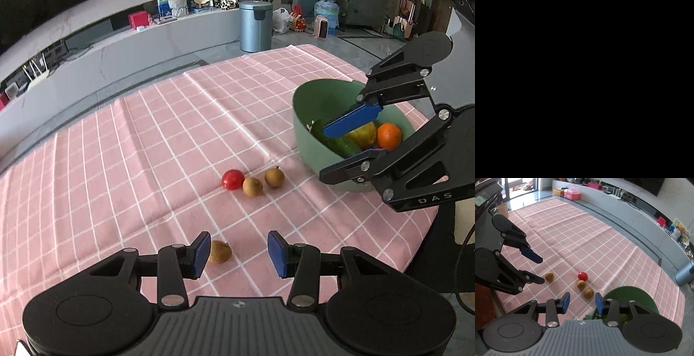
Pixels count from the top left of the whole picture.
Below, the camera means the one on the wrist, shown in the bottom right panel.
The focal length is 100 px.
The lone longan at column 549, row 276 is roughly 2.6 centimetres across.
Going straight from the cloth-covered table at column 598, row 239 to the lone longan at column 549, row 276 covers 26.3 centimetres.
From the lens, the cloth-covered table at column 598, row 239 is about 42.1 centimetres away.
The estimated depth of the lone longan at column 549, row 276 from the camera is 26.7 centimetres.
